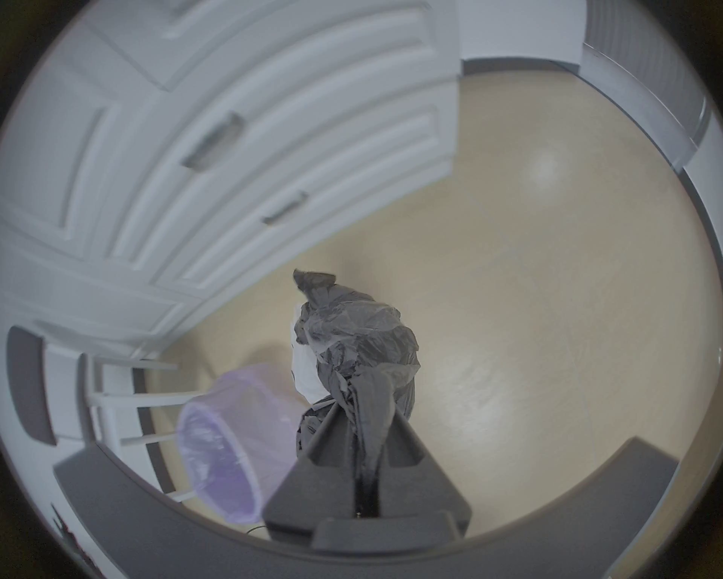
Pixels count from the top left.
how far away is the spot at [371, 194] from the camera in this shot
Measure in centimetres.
42.7cm
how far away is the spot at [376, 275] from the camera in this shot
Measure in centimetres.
45.1cm
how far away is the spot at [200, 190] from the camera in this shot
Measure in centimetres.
24.0cm
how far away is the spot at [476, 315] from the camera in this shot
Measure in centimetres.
36.6cm
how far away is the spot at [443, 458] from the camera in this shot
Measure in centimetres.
30.9cm
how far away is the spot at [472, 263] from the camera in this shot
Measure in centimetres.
39.3cm
